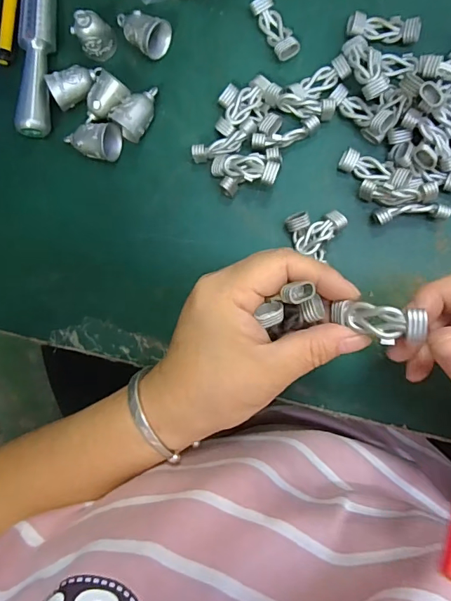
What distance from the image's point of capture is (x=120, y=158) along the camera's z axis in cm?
30.1

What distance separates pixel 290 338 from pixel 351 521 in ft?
0.348

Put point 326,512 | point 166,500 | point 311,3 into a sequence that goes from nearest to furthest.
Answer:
1. point 166,500
2. point 326,512
3. point 311,3

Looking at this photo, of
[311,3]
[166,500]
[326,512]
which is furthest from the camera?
[311,3]

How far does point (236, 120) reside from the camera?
286 millimetres

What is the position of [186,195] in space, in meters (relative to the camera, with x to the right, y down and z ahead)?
(-0.027, -0.074, 0.302)

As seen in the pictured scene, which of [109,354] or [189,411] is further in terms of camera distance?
[109,354]

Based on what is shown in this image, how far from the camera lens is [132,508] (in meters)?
0.209

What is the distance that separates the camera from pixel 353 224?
291 millimetres

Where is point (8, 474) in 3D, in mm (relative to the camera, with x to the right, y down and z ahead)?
(-121, 96, 256)

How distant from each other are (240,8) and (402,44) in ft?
0.364

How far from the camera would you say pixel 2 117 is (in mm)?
307

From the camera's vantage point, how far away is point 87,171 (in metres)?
0.303

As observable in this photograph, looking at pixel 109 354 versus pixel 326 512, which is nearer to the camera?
pixel 326 512

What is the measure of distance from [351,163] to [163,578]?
243mm

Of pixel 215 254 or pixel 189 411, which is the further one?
pixel 215 254

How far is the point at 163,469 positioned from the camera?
0.787 ft

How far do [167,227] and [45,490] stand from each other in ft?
0.560

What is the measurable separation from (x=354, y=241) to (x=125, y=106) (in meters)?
0.174

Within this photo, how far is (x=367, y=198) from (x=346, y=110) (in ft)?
0.200

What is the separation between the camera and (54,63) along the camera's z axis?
302 millimetres

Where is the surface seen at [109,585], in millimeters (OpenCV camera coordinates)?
(-42, 101, 167)

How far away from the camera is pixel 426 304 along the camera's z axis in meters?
0.215
